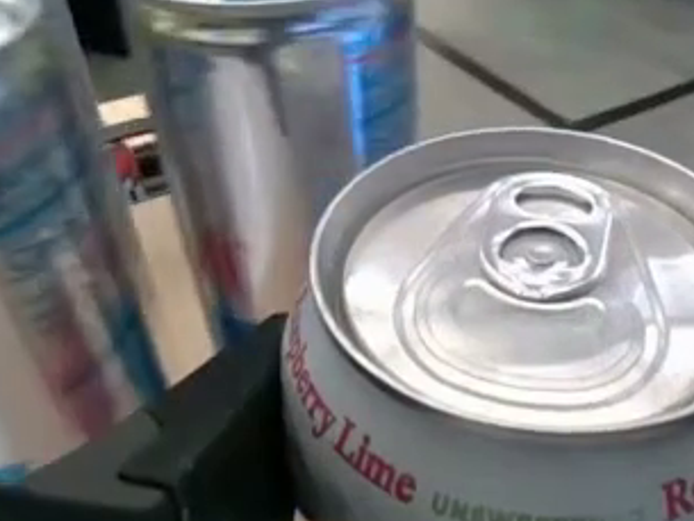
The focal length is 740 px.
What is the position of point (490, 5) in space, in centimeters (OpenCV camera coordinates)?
(59.3, -104.9, 294.7)

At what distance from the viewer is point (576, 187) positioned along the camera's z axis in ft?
0.288

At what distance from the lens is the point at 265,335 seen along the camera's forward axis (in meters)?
0.100

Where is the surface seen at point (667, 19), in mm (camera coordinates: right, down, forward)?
(1290, -972, 2775)

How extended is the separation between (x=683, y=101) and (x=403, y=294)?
2.569 meters

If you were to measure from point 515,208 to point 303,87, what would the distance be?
66 mm

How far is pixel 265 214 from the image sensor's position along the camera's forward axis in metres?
0.156

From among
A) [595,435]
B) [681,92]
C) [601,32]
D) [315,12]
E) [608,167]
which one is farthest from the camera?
[601,32]

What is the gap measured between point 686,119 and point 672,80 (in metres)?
0.241

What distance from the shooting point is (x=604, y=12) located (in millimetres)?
2861

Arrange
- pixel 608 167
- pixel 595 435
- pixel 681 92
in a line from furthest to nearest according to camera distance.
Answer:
pixel 681 92
pixel 608 167
pixel 595 435

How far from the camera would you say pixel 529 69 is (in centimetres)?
251.8

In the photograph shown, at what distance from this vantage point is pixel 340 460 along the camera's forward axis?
8.0 centimetres

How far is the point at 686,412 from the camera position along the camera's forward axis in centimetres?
6.7

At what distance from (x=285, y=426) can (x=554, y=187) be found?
0.044 m

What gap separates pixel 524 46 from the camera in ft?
8.728

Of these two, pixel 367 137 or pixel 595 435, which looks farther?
pixel 367 137

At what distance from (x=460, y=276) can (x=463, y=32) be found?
9.386 feet

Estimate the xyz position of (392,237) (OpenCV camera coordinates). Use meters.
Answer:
(0.006, -0.003, 0.091)

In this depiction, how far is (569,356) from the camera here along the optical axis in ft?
0.243

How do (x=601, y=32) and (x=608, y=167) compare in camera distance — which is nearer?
(x=608, y=167)

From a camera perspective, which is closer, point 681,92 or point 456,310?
point 456,310

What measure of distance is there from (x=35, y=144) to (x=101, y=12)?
2.545 metres
